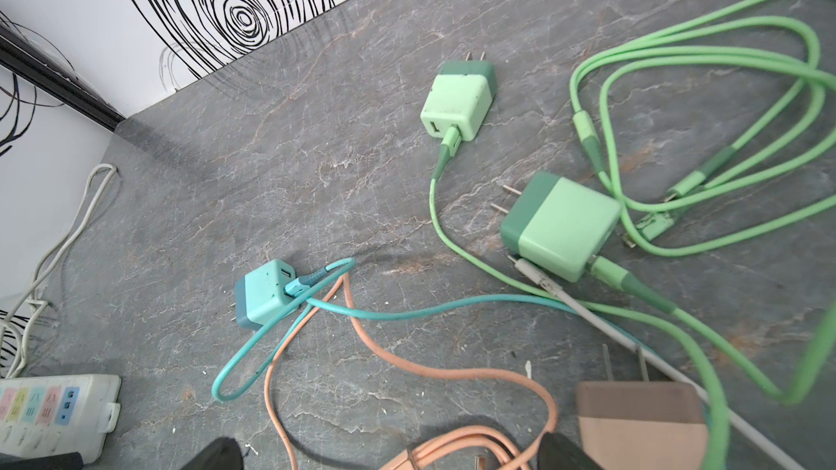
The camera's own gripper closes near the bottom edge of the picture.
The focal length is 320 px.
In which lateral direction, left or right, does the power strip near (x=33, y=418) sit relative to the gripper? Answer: Left
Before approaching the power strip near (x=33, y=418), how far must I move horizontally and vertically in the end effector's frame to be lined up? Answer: Left 37.2cm, down 18.9cm
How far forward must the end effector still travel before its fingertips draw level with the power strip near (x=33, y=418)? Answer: Roughly 16.6cm
